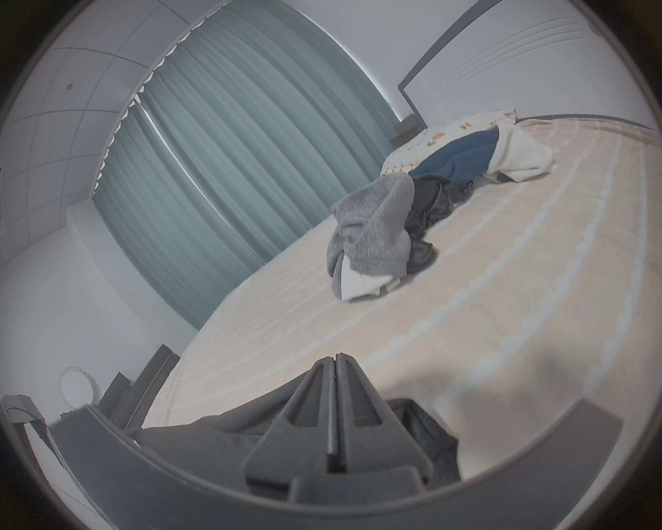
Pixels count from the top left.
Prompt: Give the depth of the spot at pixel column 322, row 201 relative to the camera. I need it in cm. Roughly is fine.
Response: About 144 cm.

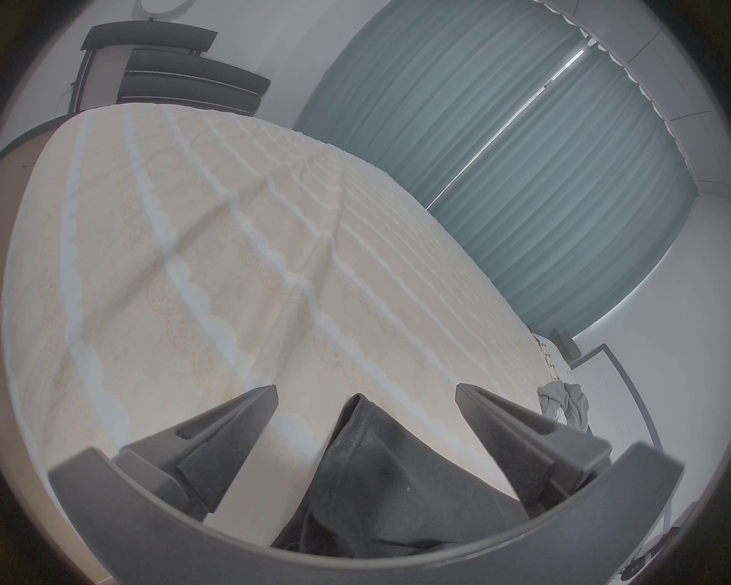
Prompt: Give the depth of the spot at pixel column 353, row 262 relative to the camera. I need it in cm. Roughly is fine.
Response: About 24 cm.

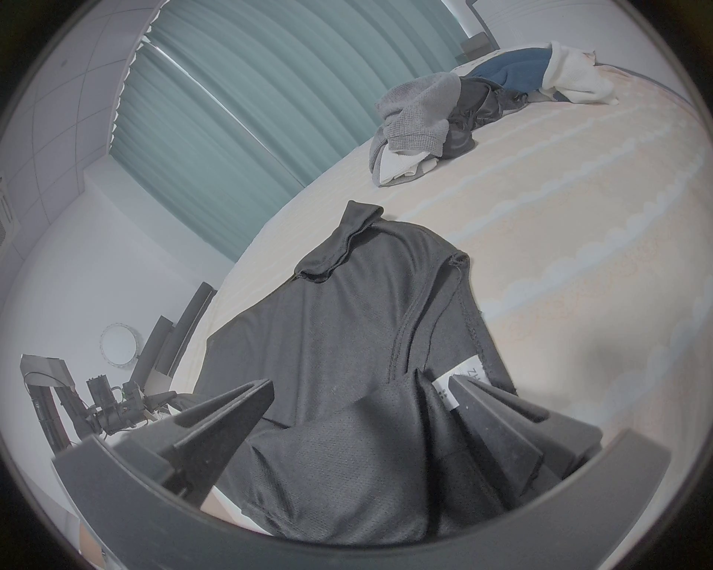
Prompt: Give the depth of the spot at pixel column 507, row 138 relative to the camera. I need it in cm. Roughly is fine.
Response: About 18 cm.

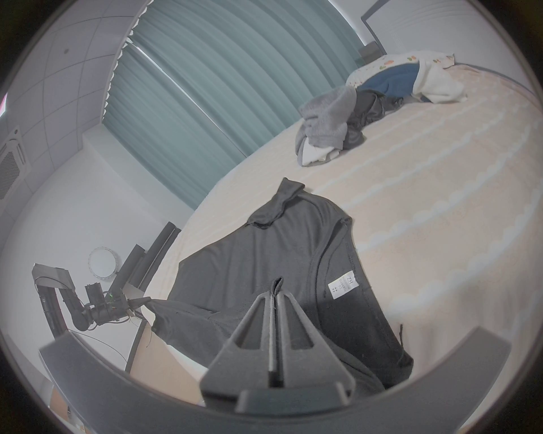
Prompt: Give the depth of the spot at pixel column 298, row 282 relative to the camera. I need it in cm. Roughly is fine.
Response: About 18 cm.

